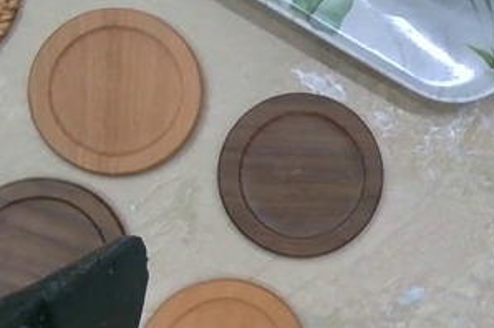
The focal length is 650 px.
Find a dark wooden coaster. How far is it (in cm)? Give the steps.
Pixel: (300, 169)
Endpoints: (219, 174), (382, 174)
Apparent span = 382 - 219 = 163 px
Actual span ≈ 8.9 cm
Depth = focal length × actual span / apparent span = 650 × 8.9 / 163 = 35.5 cm
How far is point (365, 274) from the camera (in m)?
0.362
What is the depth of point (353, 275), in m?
0.361
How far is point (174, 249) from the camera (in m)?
0.348
